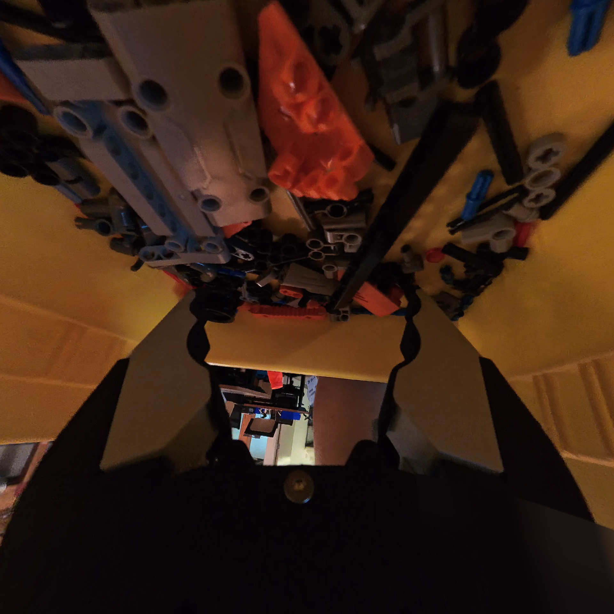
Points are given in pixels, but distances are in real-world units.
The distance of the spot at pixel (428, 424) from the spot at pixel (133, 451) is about 0.071m.
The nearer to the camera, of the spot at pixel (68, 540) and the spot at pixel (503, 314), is the spot at pixel (68, 540).
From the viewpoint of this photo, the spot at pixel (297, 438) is 4.185m away.
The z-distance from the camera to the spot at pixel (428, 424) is 0.065m.
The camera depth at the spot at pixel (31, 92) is 0.068m.
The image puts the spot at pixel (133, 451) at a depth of 0.060m.
